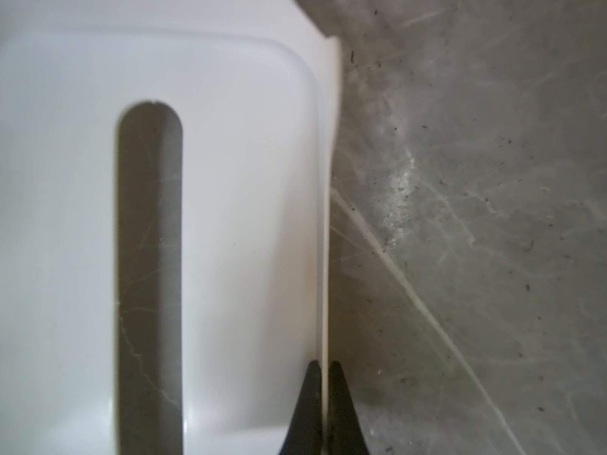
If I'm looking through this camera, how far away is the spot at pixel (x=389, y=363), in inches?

3.9 inches

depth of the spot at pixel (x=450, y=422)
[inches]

3.7 inches

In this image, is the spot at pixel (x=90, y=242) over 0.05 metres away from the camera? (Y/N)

Y

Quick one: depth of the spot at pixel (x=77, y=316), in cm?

9.7 centimetres

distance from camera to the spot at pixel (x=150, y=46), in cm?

9.4 centimetres

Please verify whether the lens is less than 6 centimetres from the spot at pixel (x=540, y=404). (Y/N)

N

